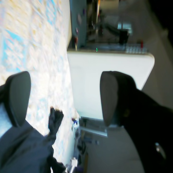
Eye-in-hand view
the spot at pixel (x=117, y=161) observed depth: 161.4 cm
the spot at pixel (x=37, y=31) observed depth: 37.2 cm
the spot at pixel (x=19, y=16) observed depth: 28.1 cm
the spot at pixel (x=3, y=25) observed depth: 23.7 cm
